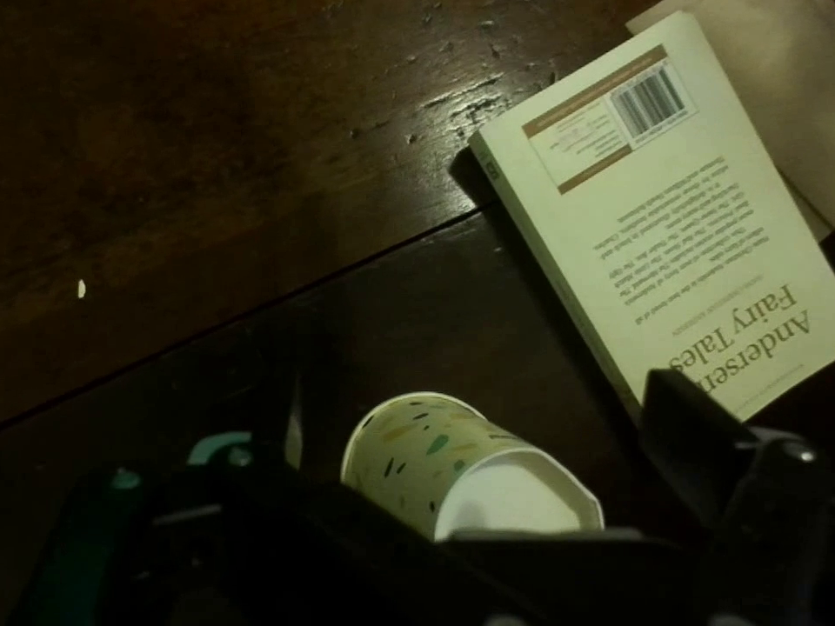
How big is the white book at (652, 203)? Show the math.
True size ≈ 19.3 cm
Edges: (576, 72), (768, 402)
Size in pixels = √((768 − 576)² + (402 − 72)²) = 382 px
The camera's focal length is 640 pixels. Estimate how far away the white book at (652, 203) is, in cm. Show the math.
Distance from the camera = focal length × true size ÷ size in pixels = 640 × 19.3 ÷ 382 = 32.3 cm
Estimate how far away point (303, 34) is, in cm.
34.1
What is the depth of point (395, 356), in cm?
31.9
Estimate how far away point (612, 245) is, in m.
0.319
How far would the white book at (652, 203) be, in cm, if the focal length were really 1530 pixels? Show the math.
Distance from the camera = focal length × true size ÷ size in pixels = 1530 × 19.3 ÷ 382 = 77.3 cm
